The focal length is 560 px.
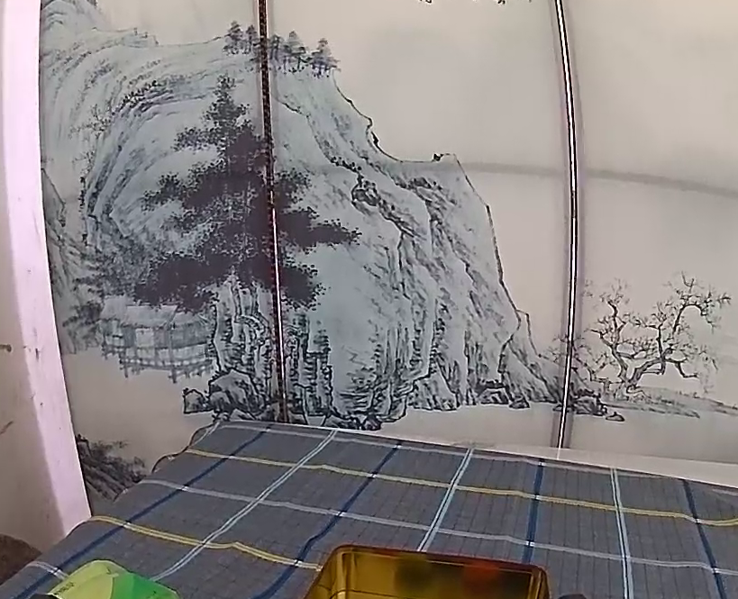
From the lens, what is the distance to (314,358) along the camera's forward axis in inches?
37.36

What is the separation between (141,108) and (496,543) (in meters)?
0.91

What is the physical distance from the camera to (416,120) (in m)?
0.88

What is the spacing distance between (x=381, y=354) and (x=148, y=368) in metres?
0.45

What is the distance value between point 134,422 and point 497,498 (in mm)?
749

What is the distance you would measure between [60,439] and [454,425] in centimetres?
83.3

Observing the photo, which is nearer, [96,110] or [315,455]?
[315,455]

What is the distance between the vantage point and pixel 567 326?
883 mm

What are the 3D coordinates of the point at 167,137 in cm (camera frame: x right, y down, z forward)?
(-34.7, -30.7, 93.1)

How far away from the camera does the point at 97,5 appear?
912 mm

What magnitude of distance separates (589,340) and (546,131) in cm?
34.7

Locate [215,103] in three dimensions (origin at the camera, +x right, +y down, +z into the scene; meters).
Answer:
(-0.252, -0.356, 0.911)

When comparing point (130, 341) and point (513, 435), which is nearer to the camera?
point (513, 435)

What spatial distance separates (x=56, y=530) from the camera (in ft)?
3.43

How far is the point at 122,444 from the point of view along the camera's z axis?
40.80 inches

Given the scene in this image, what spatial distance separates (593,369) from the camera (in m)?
0.88

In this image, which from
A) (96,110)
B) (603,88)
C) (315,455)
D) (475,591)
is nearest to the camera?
(475,591)

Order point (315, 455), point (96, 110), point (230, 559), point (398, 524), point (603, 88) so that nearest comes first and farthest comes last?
1. point (230, 559)
2. point (398, 524)
3. point (315, 455)
4. point (603, 88)
5. point (96, 110)

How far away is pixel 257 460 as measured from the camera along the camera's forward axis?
0.72 metres

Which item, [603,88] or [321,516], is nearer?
[321,516]

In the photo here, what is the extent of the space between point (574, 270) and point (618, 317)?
4.14 inches

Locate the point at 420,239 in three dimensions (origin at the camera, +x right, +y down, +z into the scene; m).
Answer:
(0.083, -0.099, 0.900)

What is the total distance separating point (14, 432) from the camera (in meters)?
0.97
